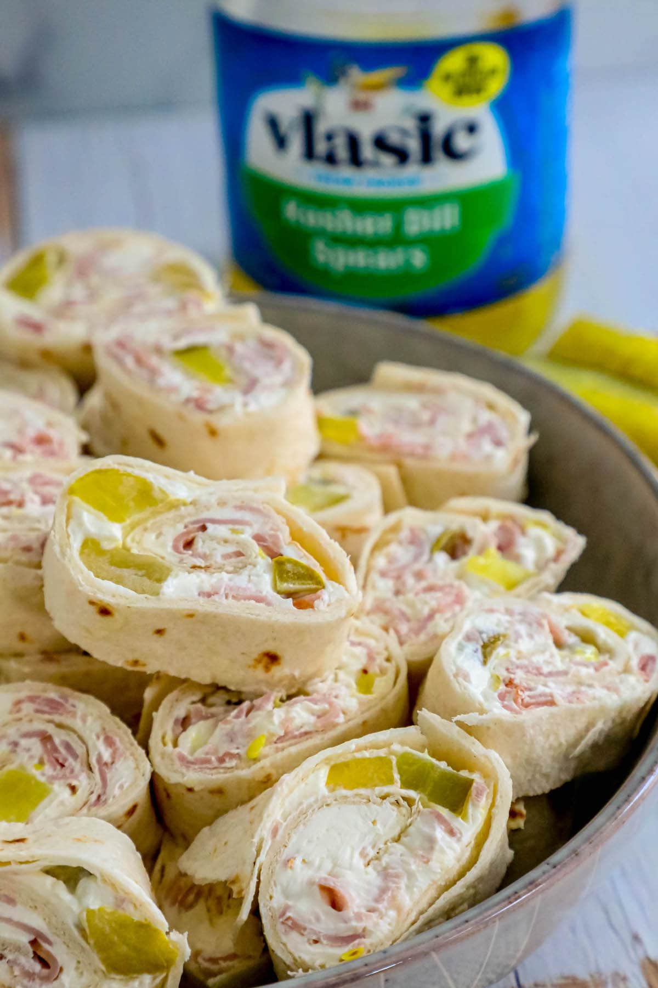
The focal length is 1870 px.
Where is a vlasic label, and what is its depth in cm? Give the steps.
Location: (395, 163)
Opposite edges: (226, 154), (563, 169)
Apparent size = sqrt((563 - 226)^2 + (169 - 154)^2) = 337 px
Real size ≈ 8.1 cm
Distance from the camera = focal length * real size / apparent size = 1870 * 8.1 / 337 = 44.9 cm
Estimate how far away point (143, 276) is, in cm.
42.0
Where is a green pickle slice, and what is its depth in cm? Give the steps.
Location: (117, 493)
Opposite edges: (69, 487), (170, 499)
Apparent size = sqrt((170 - 69)^2 + (499 - 487)^2) = 102 px
Real size ≈ 1.8 cm
Distance from the camera = focal length * real size / apparent size = 1870 * 1.8 / 102 = 33.0 cm
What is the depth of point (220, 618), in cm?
31.9
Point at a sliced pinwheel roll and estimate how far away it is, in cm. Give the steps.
Location: (363, 845)
Opposite edges: (194, 880), (508, 785)
Apparent size = sqrt((508 - 194)^2 + (880 - 785)^2) = 328 px
Real size ≈ 5.4 cm
Distance from the camera = focal length * real size / apparent size = 1870 * 5.4 / 328 = 30.8 cm
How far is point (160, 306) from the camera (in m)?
0.41
